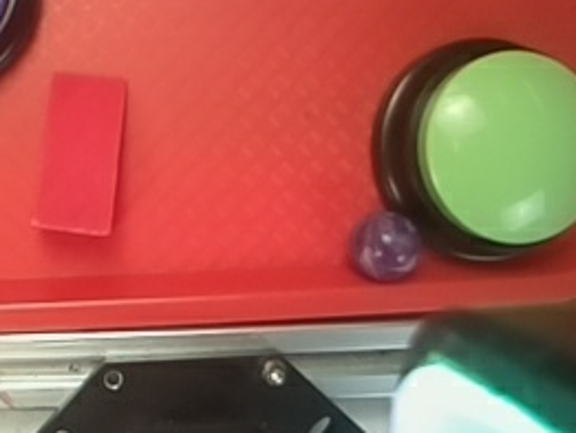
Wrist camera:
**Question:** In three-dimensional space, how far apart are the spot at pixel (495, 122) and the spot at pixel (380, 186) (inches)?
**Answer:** Roughly 2.0 in.

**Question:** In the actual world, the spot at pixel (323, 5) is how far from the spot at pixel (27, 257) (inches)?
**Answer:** Roughly 6.1 in.

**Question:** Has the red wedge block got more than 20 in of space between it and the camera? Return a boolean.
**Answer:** False

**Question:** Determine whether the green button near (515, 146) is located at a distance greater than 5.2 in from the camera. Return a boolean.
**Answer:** True

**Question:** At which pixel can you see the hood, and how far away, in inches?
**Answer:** No hood in view, so I can't say.

